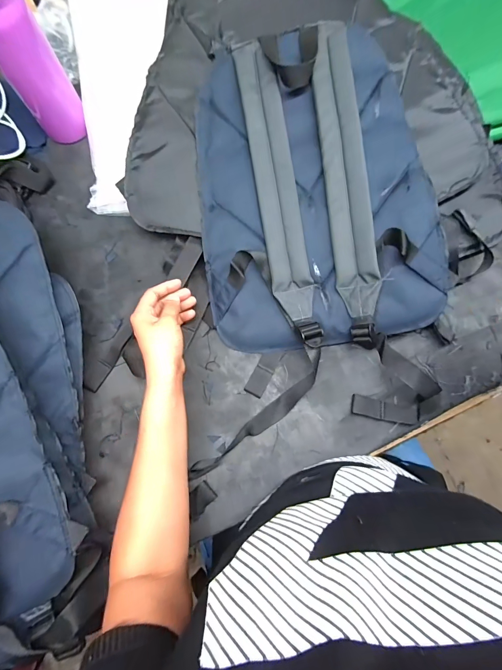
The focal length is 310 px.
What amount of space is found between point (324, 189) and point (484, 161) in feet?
0.809

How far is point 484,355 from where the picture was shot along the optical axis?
1.411 ft

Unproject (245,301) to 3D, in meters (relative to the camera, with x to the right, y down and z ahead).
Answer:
(-0.008, -0.048, 0.434)

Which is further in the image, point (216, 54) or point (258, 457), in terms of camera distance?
point (216, 54)

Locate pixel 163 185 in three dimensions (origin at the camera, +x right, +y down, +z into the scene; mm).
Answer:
(-128, -220, 450)

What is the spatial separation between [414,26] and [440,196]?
0.961 ft

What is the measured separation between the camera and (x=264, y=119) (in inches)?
16.60

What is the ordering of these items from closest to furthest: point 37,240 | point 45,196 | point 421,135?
point 37,240
point 421,135
point 45,196

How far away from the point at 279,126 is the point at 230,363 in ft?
1.102

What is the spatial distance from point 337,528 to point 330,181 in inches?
15.76

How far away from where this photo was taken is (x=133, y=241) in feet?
1.595

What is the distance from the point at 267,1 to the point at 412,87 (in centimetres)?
26.4

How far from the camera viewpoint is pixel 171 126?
0.448 m

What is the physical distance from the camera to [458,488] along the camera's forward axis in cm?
112.7

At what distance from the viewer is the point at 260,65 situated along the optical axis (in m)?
0.420

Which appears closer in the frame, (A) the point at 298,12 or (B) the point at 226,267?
(B) the point at 226,267

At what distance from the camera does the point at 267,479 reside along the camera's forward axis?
0.399 metres

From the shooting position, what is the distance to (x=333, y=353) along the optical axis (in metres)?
0.434

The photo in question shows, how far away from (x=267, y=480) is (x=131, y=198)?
44.5 centimetres

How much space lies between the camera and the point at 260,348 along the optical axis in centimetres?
43.9

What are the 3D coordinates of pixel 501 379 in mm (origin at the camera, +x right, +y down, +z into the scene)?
(345, 62, 421)

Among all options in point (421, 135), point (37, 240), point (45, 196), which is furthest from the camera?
point (45, 196)

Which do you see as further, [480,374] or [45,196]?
[45,196]
